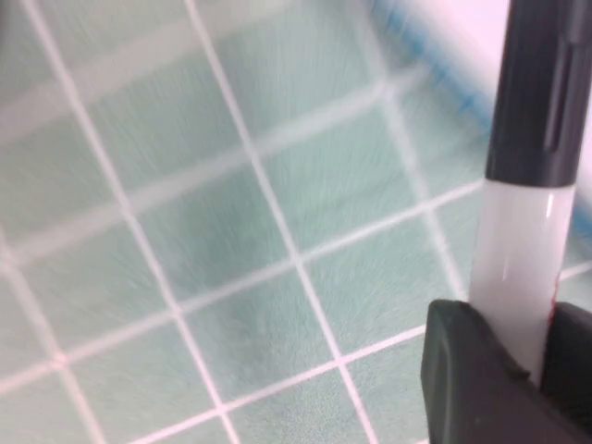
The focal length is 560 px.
- line length the spot at (485, 141) to the pen at (517, 267): 101 mm.
- Euclidean the spot at (566, 315)–the spot at (109, 353): 160 mm.
- depth to the spot at (485, 141): 190 mm.
- sensor-to-pen at (517, 267) distance: 99 mm.
- range to the spot at (109, 353): 208 mm.
